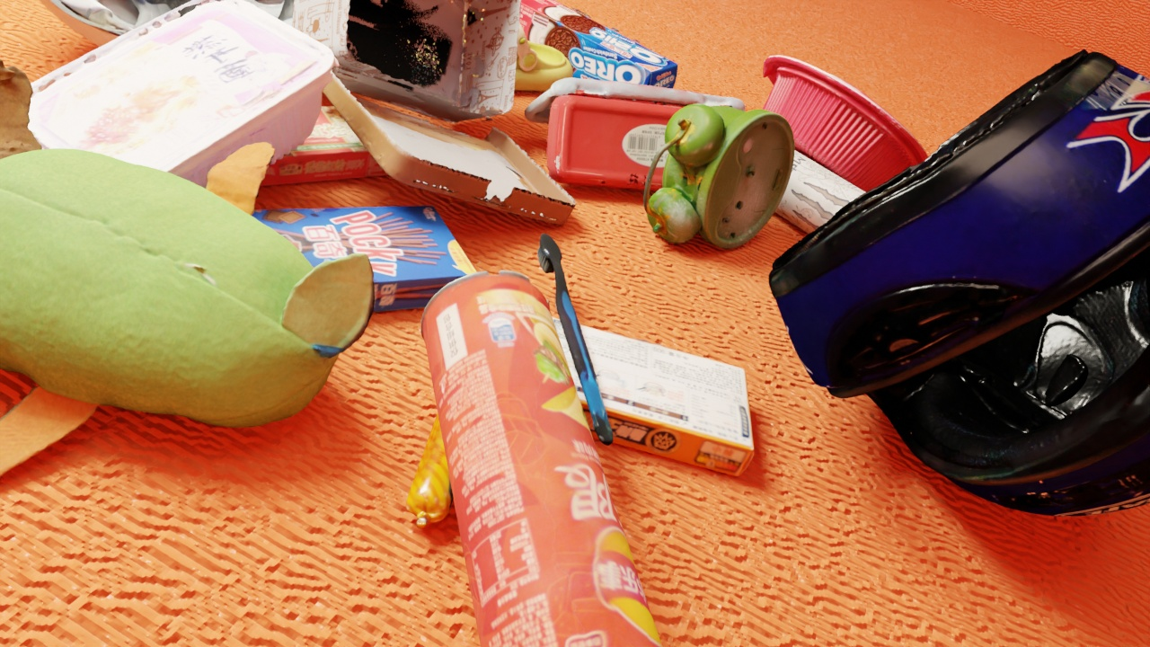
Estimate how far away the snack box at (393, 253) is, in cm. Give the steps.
Opposite edges: (254, 213), (475, 271)
Actual size: about 14.4 cm
Size in pixels = sqrt((475 - 254)^2 + (271 - 213)^2) = 228 px
Focal length: about 820 px
Depth = focal length * actual size / size in pixels = 820 * 14.4 / 228 = 51.8 cm
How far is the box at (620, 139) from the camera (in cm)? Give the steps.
Opposite edges: (546, 90), (744, 108)
Actual size: about 18.3 cm
Size in pixels = sqrt((744 - 546)^2 + (108 - 90)^2) = 199 px
Depth = focal length * actual size / size in pixels = 820 * 18.3 / 199 = 75.4 cm
